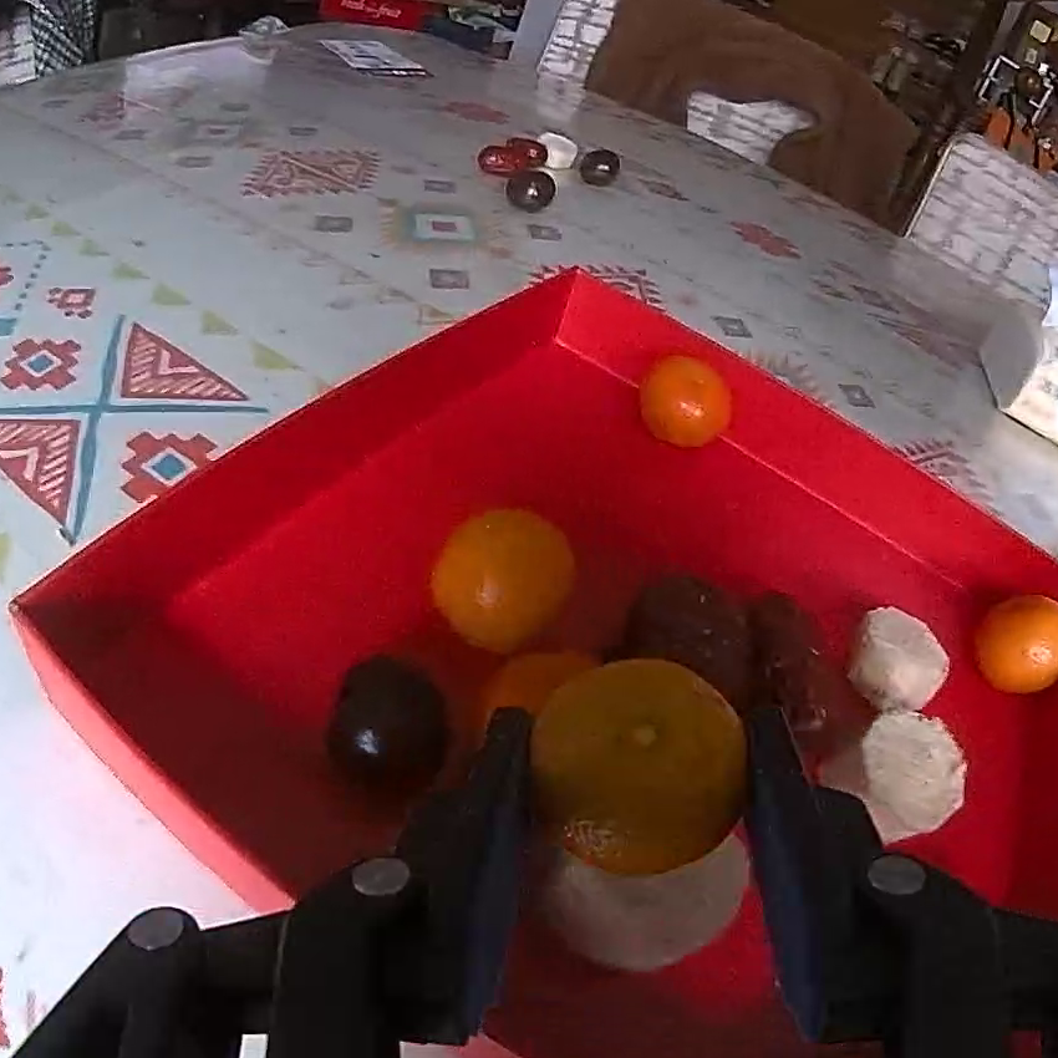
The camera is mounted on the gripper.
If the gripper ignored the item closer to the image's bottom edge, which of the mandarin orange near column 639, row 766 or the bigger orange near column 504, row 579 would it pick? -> The bigger orange
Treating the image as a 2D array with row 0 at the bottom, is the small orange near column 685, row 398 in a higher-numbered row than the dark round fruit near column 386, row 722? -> Yes
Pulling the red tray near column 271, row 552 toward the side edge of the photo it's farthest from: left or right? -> Right
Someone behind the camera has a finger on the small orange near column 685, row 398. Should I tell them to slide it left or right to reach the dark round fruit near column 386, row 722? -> Left
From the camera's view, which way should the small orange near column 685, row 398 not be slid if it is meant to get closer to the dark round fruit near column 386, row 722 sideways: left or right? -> Right
